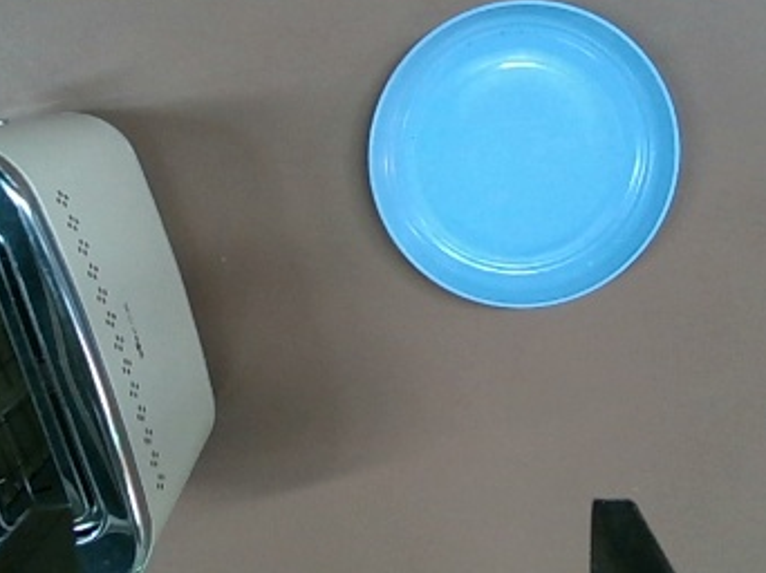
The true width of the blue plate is 20 centimetres.
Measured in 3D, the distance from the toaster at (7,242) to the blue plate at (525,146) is 32 centimetres.
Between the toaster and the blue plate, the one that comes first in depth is the toaster.
